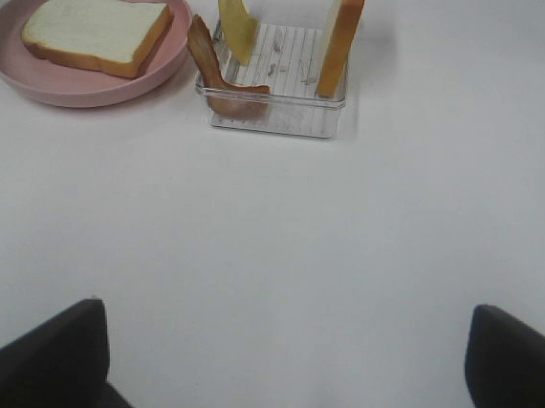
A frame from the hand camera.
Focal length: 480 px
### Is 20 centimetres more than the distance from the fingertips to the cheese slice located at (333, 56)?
no

